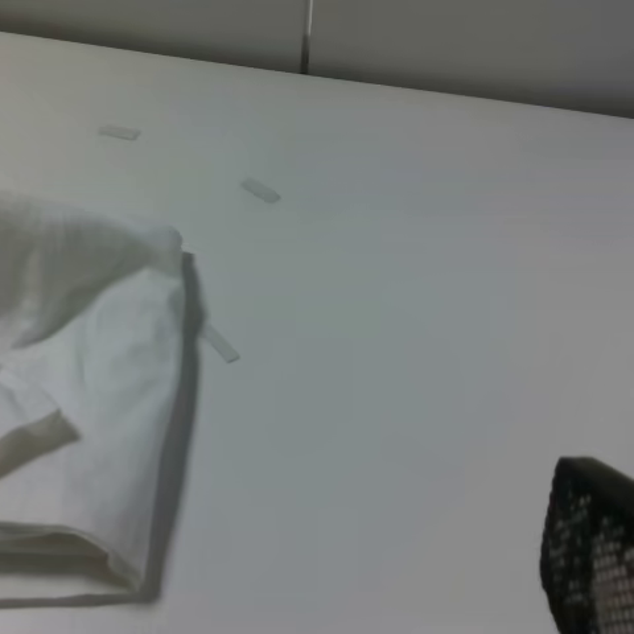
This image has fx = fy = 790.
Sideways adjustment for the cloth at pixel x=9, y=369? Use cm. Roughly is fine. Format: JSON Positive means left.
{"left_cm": 11}
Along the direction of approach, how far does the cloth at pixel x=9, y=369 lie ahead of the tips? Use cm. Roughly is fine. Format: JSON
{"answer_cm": 29}
